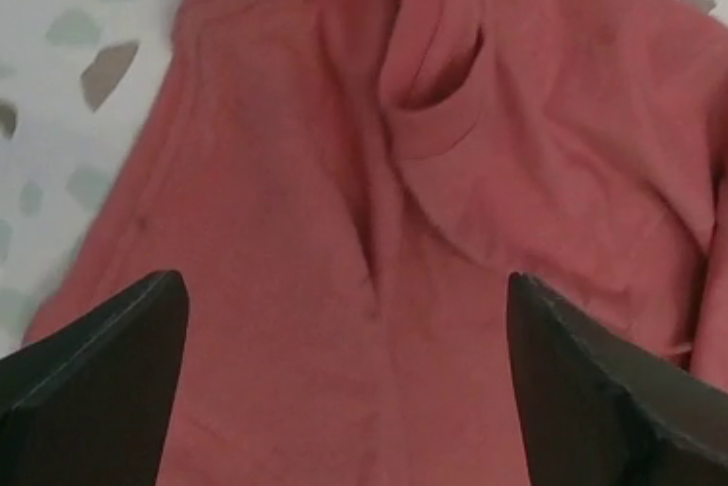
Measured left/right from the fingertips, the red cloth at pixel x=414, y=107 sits 2.0 cm to the right.
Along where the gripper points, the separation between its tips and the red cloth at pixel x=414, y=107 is 12.5 cm.
